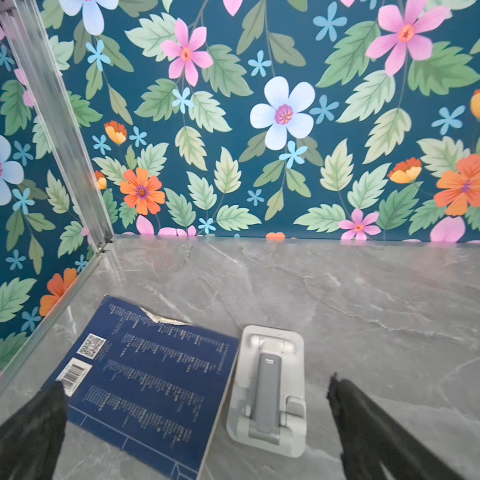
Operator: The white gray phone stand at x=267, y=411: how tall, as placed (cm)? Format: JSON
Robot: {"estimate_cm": 2.7}
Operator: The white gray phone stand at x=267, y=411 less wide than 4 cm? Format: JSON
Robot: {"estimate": false}
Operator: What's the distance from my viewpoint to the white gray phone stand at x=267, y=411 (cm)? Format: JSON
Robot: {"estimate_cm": 22.7}
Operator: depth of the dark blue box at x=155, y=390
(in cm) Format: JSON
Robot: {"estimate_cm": 26.7}
